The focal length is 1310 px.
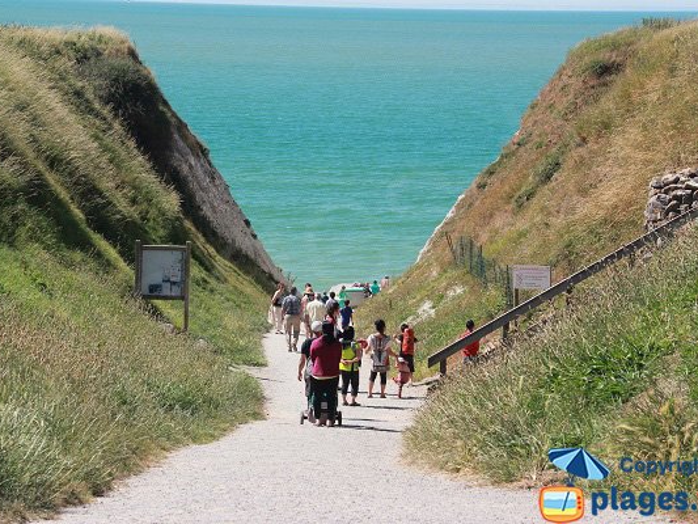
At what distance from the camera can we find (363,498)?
11354 millimetres

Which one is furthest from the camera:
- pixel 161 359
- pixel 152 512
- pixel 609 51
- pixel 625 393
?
pixel 609 51

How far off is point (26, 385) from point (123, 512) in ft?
11.0

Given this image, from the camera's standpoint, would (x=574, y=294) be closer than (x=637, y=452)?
No

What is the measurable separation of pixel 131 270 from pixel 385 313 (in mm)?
7936

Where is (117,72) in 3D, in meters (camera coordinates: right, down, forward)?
(-8.34, -6.81, 47.06)

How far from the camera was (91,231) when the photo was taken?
3171cm

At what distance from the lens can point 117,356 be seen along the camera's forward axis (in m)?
18.2

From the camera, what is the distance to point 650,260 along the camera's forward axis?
17.3 meters

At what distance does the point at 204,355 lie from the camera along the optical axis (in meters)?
24.4

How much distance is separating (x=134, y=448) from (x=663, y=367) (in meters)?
5.49

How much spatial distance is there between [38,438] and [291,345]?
19051 millimetres

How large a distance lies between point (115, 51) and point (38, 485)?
133 ft

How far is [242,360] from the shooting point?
91.5 feet

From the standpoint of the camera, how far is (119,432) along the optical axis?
13708mm

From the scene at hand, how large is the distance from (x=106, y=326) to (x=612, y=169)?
14294 millimetres

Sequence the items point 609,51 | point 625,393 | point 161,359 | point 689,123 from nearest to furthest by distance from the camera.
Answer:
1. point 625,393
2. point 161,359
3. point 689,123
4. point 609,51

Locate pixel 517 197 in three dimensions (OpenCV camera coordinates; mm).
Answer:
(4715, -1809, 36619)

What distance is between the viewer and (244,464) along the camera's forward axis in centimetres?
1359

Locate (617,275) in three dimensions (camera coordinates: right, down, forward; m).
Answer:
(3.51, 0.18, 17.17)

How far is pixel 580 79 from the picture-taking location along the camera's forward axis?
4152cm

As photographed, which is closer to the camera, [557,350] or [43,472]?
[43,472]

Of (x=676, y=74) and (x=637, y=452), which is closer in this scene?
(x=637, y=452)
